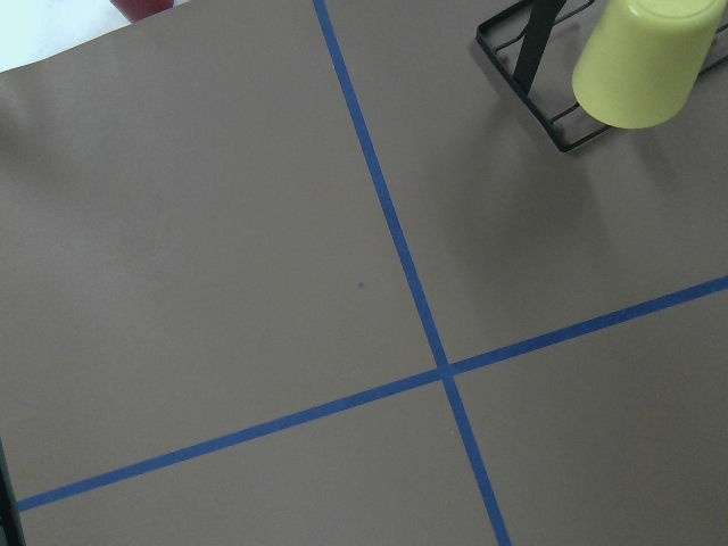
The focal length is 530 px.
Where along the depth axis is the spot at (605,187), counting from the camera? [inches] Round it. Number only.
17
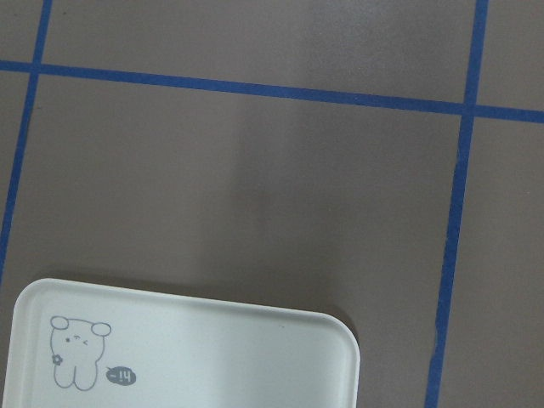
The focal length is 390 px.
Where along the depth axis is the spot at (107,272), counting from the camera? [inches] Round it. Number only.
14
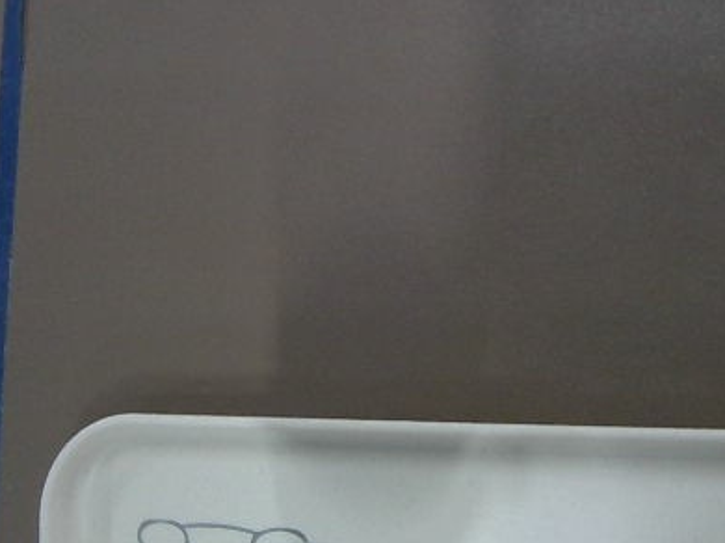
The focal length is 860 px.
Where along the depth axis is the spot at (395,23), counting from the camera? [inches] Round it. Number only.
11
